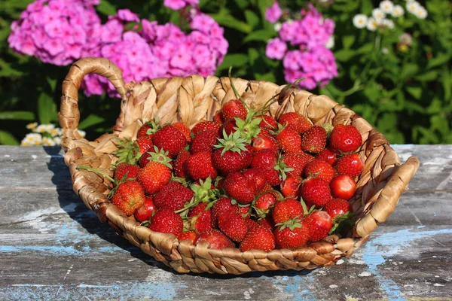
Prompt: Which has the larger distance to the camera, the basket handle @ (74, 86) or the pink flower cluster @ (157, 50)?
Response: pink flower cluster

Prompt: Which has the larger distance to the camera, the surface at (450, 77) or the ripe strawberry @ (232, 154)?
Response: surface at (450, 77)

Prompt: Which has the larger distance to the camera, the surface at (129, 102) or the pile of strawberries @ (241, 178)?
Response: surface at (129, 102)

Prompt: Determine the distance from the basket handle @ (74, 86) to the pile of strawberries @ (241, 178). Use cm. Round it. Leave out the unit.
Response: 20

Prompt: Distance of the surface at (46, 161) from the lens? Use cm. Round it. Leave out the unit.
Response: 98

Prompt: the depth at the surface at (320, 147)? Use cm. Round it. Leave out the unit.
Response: 85

